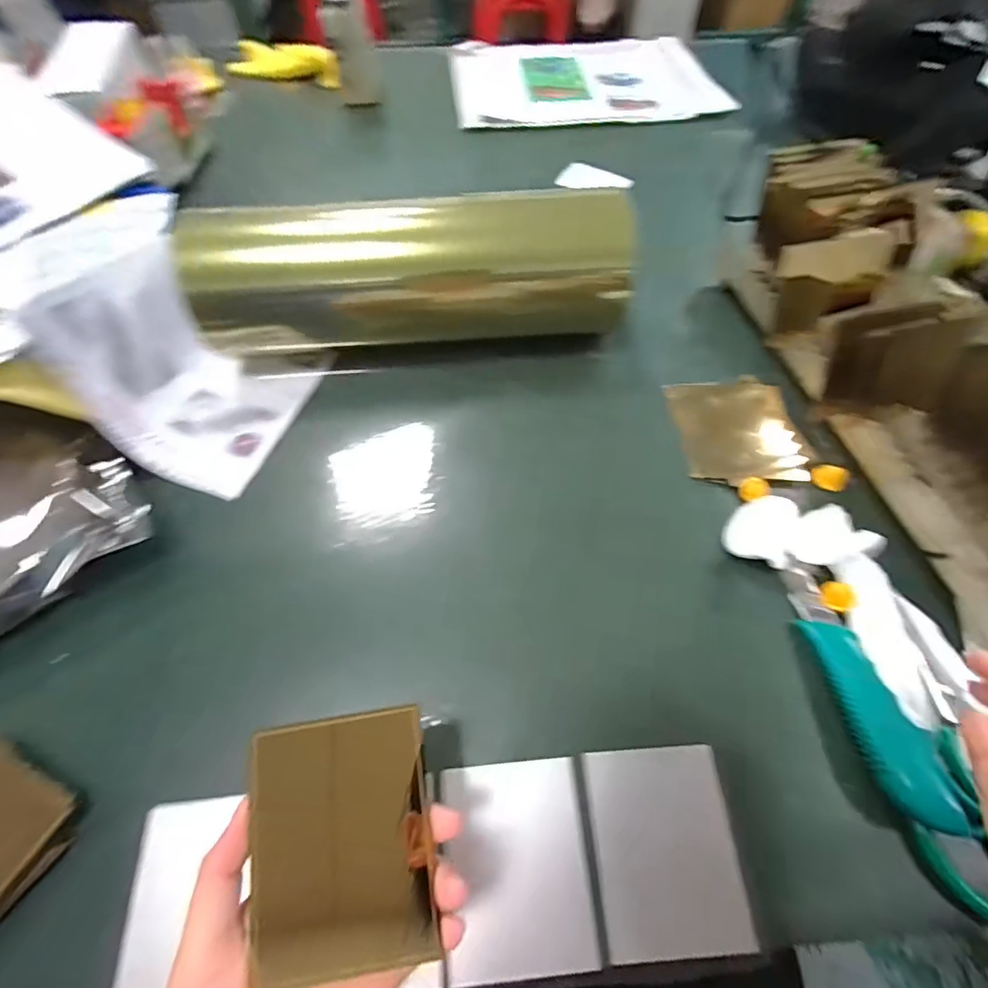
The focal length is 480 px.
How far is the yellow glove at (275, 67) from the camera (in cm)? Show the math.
Edges: (225, 66), (339, 80)
True size ~ 16.9 cm
Size in the image = sqrt((339 - 225)**2 + (80 - 66)**2) = 115 px
Distance from the camera = focal length * true size / size in the image = 480 * 16.9 / 115 = 70.5 cm
